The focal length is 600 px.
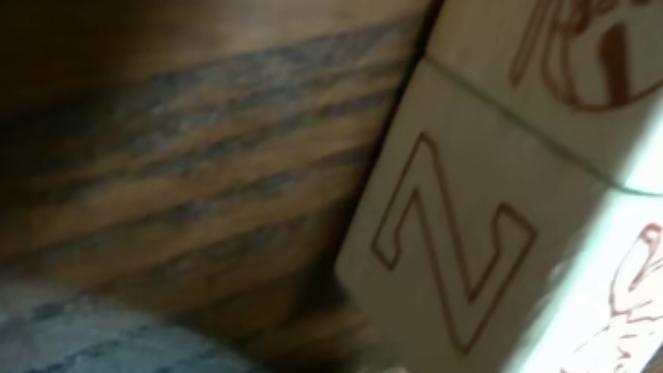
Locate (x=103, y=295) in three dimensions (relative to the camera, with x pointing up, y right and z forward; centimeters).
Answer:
(-1.1, -2.4, 6.4)

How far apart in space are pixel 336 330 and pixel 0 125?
0.05 metres

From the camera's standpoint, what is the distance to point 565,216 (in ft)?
0.17

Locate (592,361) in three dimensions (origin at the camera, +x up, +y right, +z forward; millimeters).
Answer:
(-19, 28, 61)

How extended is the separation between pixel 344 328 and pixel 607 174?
0.05 m

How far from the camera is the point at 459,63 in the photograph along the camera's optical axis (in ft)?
0.20

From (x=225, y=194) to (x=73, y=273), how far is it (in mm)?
17

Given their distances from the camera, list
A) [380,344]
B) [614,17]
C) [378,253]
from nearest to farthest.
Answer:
[614,17] < [378,253] < [380,344]

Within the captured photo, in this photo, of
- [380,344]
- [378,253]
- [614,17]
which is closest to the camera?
[614,17]

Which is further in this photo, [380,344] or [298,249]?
[380,344]

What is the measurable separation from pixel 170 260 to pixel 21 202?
16 millimetres

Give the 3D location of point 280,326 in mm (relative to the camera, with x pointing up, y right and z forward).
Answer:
(-19, -7, 80)

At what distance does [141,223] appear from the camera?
62mm

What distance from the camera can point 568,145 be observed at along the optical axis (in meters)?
0.05

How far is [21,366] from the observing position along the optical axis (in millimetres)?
64

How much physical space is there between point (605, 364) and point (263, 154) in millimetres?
44

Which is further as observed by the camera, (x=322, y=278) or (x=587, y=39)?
(x=322, y=278)

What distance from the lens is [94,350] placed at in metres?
0.07

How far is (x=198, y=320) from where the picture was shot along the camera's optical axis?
0.07 m

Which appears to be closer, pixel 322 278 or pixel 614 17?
pixel 614 17

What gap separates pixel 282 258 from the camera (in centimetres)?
7.3

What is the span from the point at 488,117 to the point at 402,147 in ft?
0.04

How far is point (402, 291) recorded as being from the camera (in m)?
0.07
